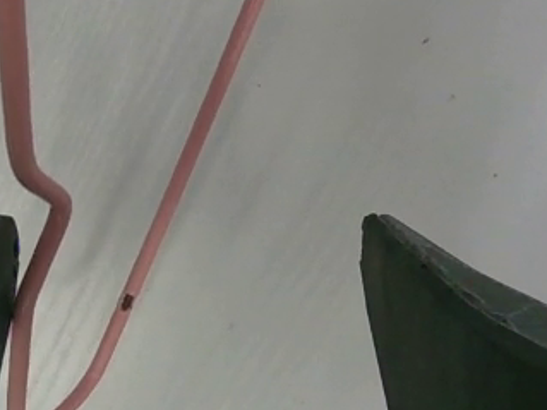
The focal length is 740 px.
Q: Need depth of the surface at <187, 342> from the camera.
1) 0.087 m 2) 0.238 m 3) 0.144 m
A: 2) 0.238 m
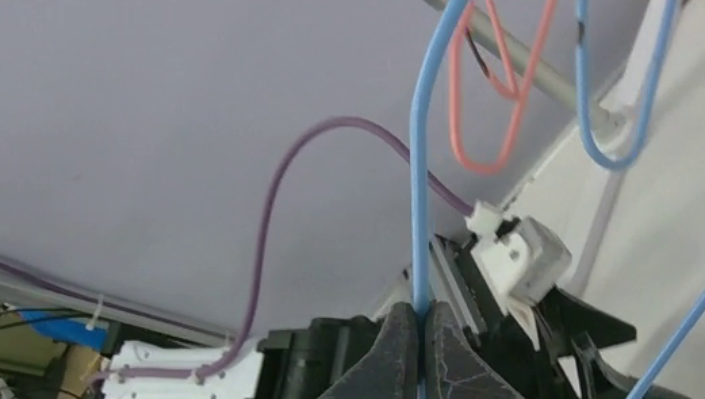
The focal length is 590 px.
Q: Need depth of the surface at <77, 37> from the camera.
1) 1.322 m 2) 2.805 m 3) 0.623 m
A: 3) 0.623 m
